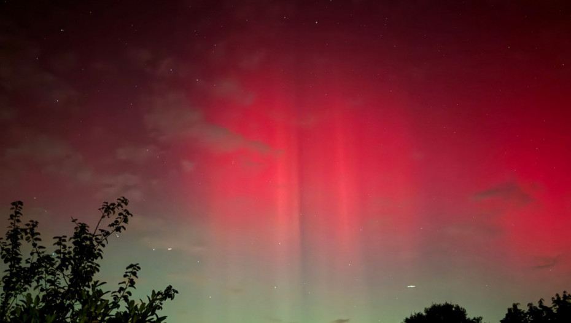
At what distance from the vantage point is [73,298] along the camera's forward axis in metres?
7.14

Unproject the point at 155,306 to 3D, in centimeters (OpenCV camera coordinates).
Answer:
(-219, 244, 586)

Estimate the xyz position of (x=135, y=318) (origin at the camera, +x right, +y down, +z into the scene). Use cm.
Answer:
(-238, 249, 555)

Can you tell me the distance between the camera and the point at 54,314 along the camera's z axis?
5.11m

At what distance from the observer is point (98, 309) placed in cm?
543

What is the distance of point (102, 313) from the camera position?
5477 millimetres

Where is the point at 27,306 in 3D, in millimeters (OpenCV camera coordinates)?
(-4260, 2381, 5754)

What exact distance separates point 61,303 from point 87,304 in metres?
2.00

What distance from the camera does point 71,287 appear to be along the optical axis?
7359mm

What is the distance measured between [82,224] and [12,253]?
5.88 feet

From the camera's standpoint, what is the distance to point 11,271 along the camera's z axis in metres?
7.95

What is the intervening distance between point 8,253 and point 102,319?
448 cm

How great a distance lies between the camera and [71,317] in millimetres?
5672

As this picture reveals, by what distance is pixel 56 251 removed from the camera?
8008 mm

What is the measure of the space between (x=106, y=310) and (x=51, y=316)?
787 mm

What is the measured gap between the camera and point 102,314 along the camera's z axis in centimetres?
547
